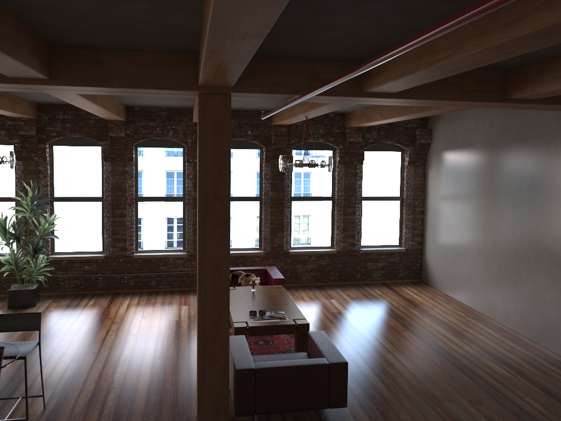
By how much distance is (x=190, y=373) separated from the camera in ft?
18.5

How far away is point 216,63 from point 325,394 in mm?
3211

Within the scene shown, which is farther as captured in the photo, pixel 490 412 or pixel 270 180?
pixel 270 180

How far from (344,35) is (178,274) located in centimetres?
673

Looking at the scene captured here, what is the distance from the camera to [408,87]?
405 cm

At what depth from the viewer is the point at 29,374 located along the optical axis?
5560mm

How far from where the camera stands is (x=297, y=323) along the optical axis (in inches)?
228

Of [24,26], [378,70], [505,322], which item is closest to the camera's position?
[24,26]

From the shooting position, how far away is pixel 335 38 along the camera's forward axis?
351cm

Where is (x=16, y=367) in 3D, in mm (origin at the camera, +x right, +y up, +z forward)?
(-3126, -2121, 5739)

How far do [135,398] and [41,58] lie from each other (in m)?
3.47

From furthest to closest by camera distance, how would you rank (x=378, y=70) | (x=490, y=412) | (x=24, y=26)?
(x=490, y=412) → (x=378, y=70) → (x=24, y=26)

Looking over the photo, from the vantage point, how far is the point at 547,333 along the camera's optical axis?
6.55 meters

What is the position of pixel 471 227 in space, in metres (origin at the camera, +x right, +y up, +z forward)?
(3.27, -0.68, 8.29)

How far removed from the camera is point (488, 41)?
2.56 metres

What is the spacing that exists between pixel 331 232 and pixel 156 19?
23.7 ft

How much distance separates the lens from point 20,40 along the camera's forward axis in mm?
3202

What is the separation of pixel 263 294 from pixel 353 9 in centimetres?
493

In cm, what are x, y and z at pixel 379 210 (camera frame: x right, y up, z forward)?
(203, -47, 996)

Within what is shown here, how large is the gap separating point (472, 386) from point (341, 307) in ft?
9.93

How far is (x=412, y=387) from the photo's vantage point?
5.39 meters

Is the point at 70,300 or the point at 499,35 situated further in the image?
the point at 70,300
